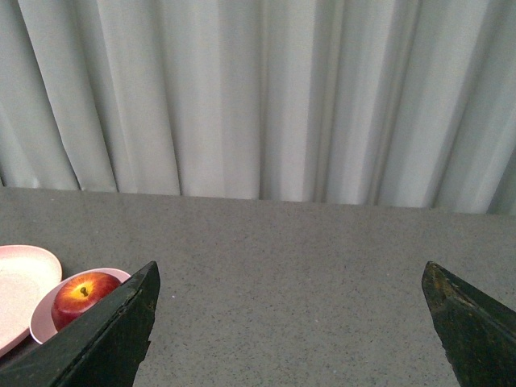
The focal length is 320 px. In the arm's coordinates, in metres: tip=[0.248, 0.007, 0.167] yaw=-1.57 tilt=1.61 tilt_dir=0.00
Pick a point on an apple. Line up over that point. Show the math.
Apple: pixel (86, 288)
Going straight down, the gripper lands: below the picture
Gap right in the picture: about -0.201 m
Gap up in the picture: about 0.186 m
Picture right, in the arm's axes = (cos(yaw), sin(yaw)) = (cos(-1.57), sin(-1.57)) = (0.001, -1.000)
Picture up, in the arm's axes = (-sin(yaw), cos(yaw)) = (1.000, 0.001)
Move = gap right * picture right + gap up * picture up = -0.201 * (0.001, -1.000) + 0.186 * (1.000, 0.001) = (0.186, 0.201) m
New position = tip + move = (0.248, 0.007) + (0.186, 0.201) = (0.434, 0.208) m
Length of the move = sqrt(0.186^2 + 0.201^2) = 0.274 m
Already lined up (within 0.02 m)? 0.274 >= 0.02, so no
